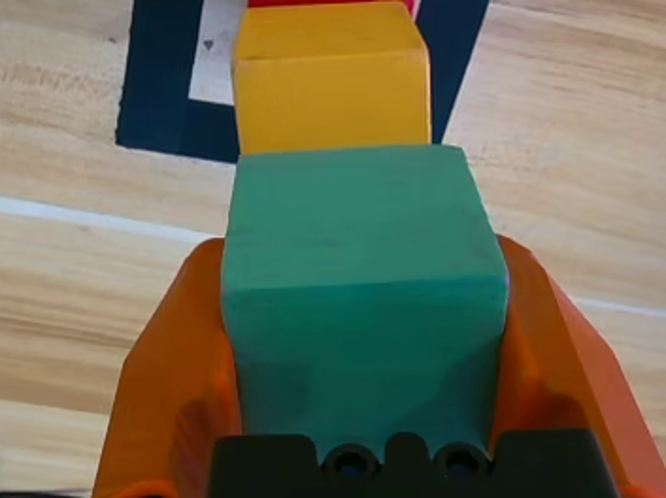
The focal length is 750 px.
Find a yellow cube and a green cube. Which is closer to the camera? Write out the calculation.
Yellow cube: at (325, 74), depth ≈ 14.4 cm
Green cube: at (363, 263), depth ≈ 10.9 cm
Compare the depths: 10.9 < 14.4
Closer to the camera: green cube
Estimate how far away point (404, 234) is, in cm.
11.3
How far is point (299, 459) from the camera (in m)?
0.079
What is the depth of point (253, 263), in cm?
11.0
